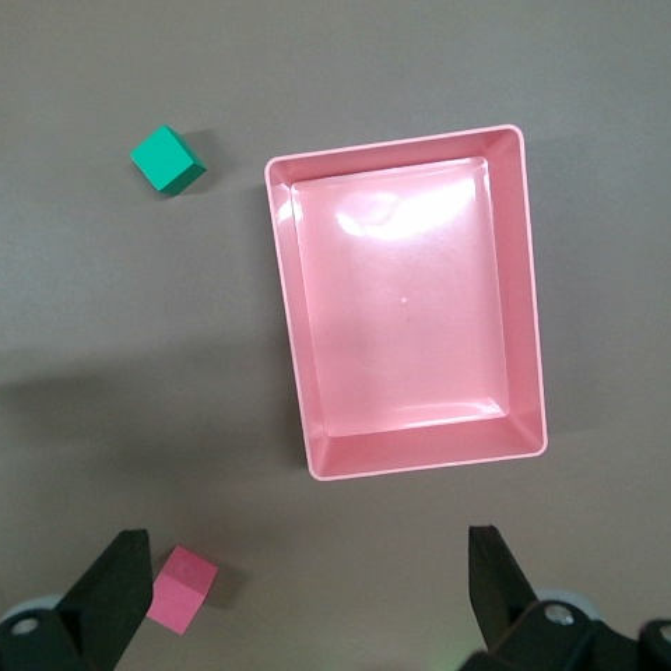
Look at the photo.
Find the distance between the green cube at pixel (164, 157) and the camera. Tell me briefly.
That's 553mm.
Would you mind estimating how wide the green cube at pixel (164, 157) is? Tell me briefly.
Just about 54mm.
Need depth of the pink plastic tray from the camera. Tell me briefly.
It's roughly 607mm from the lens.
